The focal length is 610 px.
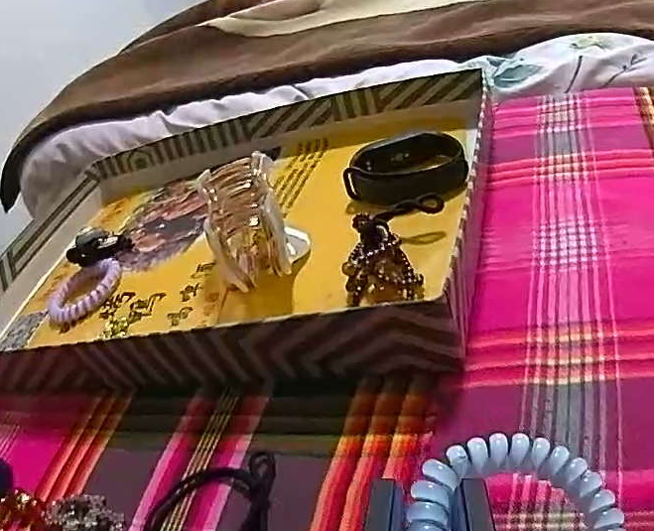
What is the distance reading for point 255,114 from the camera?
1.420 ft

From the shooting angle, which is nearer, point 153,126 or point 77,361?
point 77,361

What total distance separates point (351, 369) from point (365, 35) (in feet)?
2.32

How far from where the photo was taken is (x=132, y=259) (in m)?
0.38

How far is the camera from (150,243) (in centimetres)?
38.6

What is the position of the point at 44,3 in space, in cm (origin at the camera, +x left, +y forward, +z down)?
(88.4, 161.0, -81.5)

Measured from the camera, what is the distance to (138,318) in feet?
1.04

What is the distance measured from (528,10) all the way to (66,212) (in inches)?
25.46

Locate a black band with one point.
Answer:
(407, 165)

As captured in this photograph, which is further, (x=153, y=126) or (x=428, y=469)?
(x=153, y=126)

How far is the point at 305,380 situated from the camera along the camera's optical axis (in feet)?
0.79

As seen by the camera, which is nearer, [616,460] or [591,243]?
[616,460]

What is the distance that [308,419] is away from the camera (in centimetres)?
22.3

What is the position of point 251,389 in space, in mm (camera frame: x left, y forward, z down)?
(32, 246, 50)

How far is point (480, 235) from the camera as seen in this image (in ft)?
0.91

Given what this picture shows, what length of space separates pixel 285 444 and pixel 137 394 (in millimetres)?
92

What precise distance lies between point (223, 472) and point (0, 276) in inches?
10.67

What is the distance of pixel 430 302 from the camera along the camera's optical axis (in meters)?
0.20

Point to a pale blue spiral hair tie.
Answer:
[526,504]
